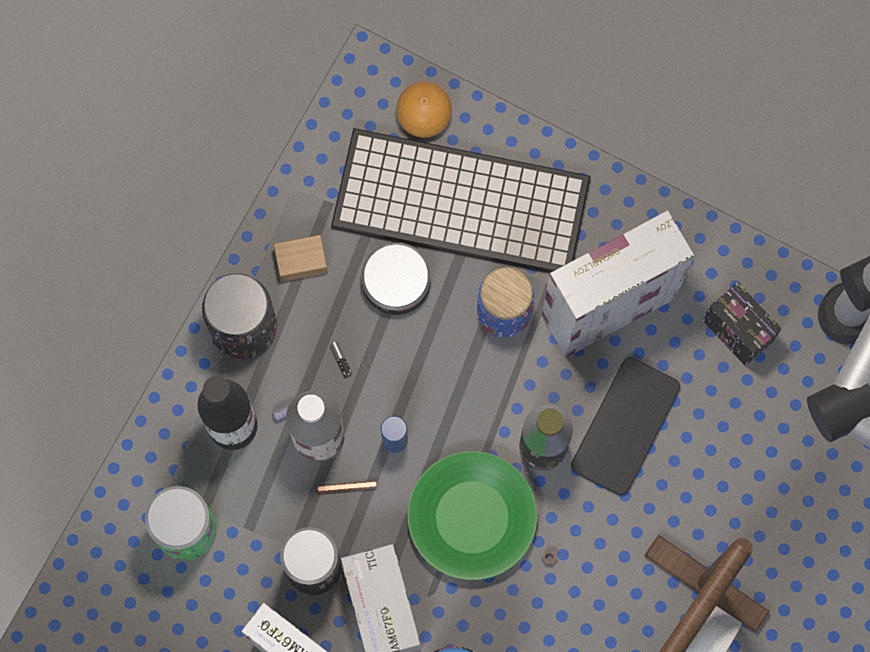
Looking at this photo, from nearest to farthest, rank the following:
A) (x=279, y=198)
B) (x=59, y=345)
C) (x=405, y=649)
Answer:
(x=405, y=649) → (x=279, y=198) → (x=59, y=345)

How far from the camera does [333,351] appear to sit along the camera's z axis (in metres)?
2.862

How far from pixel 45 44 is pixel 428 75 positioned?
1.202 metres

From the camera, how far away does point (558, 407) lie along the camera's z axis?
2856 mm

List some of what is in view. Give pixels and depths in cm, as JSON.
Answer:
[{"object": "bottle", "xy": [315, 425], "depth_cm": 268.5}, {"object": "jar", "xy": [240, 316], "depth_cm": 275.5}]

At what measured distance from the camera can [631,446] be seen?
2837 mm

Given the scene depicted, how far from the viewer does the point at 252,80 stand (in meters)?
3.935

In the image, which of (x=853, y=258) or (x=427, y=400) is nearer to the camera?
(x=427, y=400)

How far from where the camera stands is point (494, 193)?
2.897 metres

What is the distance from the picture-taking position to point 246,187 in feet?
12.777

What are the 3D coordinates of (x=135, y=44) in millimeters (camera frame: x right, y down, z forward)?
(-504, -474, 3949)

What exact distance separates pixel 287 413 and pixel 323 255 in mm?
242

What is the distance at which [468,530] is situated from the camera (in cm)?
281.8

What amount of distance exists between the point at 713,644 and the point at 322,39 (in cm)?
174.0

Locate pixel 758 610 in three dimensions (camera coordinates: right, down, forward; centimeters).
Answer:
(38.4, 33.9, 279.0)

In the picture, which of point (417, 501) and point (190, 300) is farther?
point (190, 300)

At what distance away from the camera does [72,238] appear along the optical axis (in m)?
3.874

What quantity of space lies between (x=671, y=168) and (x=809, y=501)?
117.3 centimetres
